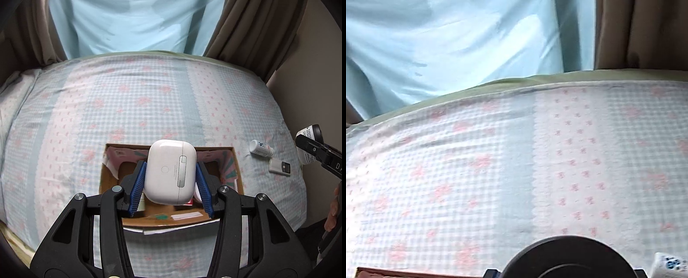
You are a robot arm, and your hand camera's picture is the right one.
| lens-to-point (475, 194) distance | 54.0 cm |
| sensor-to-point (402, 214) distance | 54.3 cm |
| range point (475, 194) to point (570, 161) | 20.6 cm |
